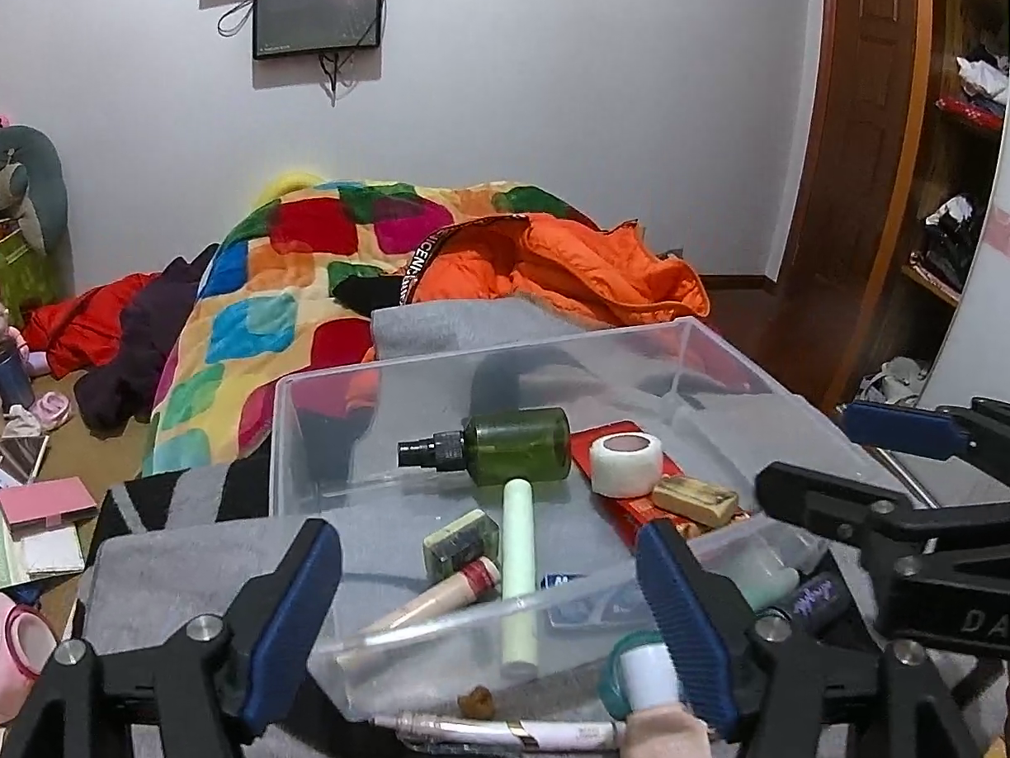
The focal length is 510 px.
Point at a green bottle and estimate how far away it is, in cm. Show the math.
Pixel: (497, 448)
Opposite edges: (398, 454), (568, 443)
Size in the image = sqrt((568 - 398)^2 + (454 - 443)^2) = 170 px
Physical size ≈ 9.3 cm
Distance from the camera = focal length * physical size / size in the image = 510 * 9.3 / 170 = 27.9 cm
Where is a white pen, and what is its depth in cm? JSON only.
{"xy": [529, 736], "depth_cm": 16.0}
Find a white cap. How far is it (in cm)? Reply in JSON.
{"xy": [648, 672], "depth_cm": 15.6}
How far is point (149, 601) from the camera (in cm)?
20.1
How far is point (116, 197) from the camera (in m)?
1.293
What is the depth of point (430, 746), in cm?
15.9
